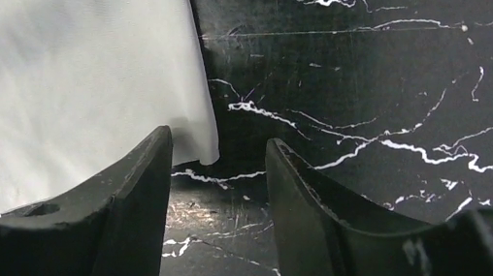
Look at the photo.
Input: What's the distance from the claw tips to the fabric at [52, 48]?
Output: 76 millimeters
